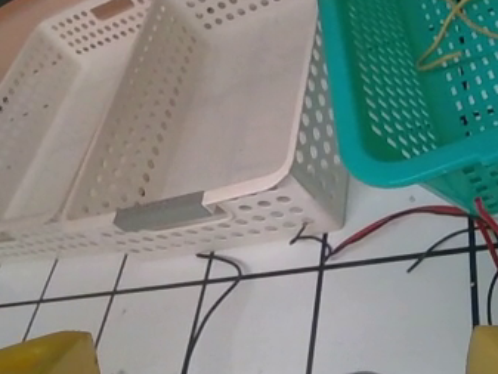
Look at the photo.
The distance separating the teal basket @ 387,79 from the fingertips is 11.6 inches.
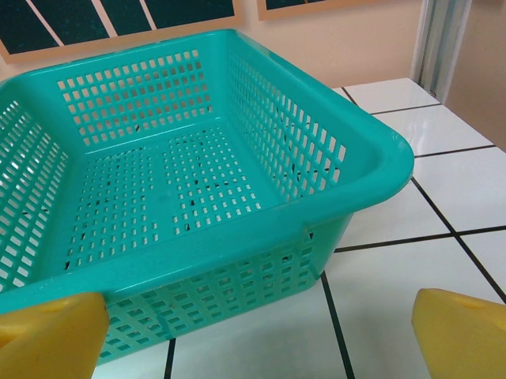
The distance separating the teal basket @ 237,229 from the fingertips is 1.1 inches.
